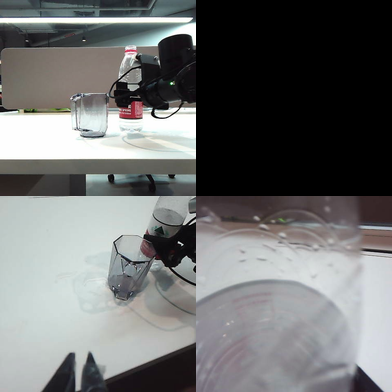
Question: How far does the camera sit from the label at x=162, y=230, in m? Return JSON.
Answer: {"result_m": 0.465}

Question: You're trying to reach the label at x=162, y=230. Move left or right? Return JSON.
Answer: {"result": "right"}

